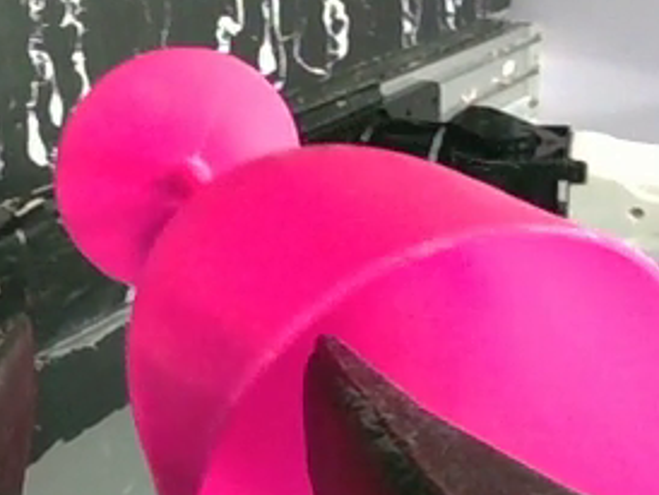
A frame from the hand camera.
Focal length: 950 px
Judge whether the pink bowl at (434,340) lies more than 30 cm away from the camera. no
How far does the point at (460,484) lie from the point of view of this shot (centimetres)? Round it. 9 cm.
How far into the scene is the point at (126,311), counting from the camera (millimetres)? Its depth is about 489 mm.
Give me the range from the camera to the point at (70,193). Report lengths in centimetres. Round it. Close to 26 cm.
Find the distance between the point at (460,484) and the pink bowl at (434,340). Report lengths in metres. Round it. ~0.10 m
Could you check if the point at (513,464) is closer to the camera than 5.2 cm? no
